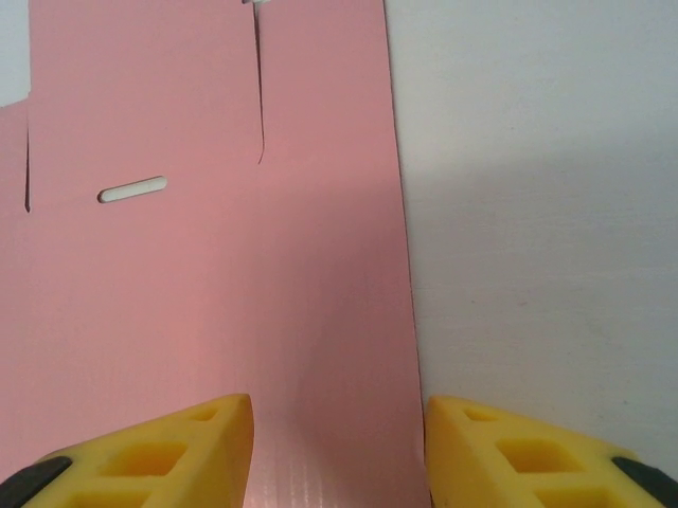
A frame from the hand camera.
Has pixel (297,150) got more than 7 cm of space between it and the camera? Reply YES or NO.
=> YES
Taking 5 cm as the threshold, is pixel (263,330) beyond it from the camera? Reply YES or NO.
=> YES
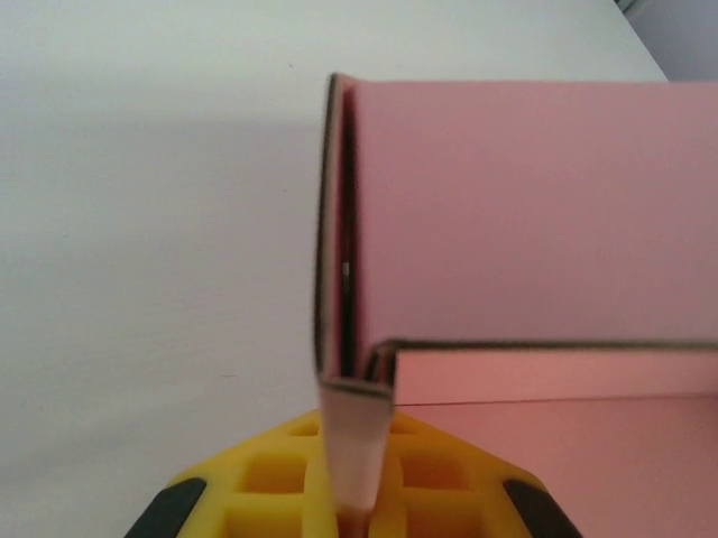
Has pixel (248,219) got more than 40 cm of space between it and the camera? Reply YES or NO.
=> NO
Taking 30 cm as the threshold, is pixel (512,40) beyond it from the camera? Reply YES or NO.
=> YES
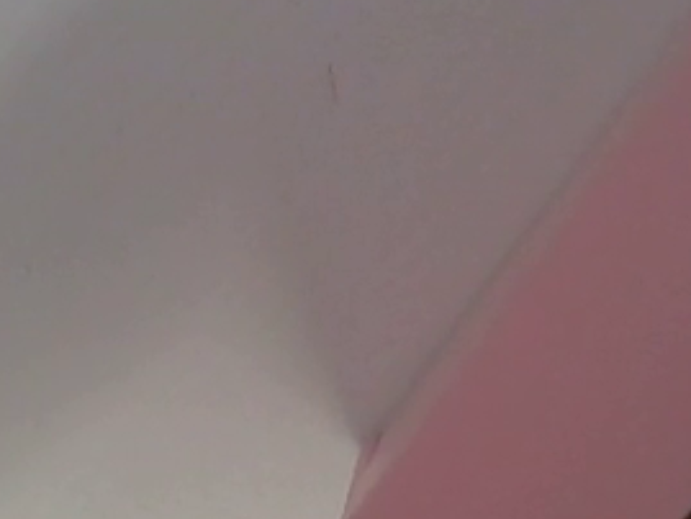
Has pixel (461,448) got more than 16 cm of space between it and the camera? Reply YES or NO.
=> NO
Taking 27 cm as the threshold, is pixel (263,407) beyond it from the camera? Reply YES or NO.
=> NO
